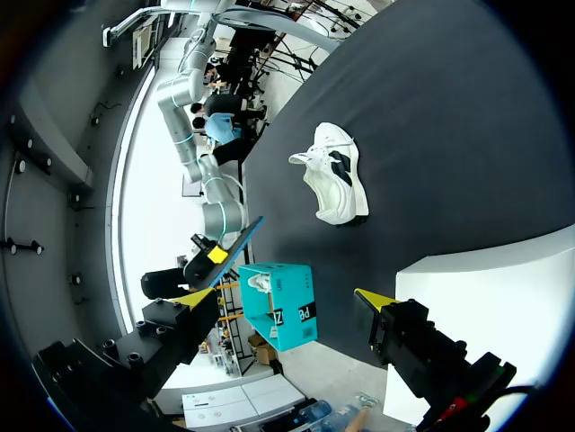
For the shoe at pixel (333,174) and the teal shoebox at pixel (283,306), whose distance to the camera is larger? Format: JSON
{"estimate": "teal shoebox"}
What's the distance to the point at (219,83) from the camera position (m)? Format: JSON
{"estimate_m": 2.7}
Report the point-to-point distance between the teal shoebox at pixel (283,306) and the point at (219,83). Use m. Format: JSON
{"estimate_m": 3.7}
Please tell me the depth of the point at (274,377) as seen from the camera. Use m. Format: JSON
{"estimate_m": 2.6}
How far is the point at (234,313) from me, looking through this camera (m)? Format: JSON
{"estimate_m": 3.2}
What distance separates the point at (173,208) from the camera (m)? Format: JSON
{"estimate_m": 3.0}
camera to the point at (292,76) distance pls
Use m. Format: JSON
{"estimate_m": 2.0}
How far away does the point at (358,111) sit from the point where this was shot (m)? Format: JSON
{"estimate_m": 0.4}
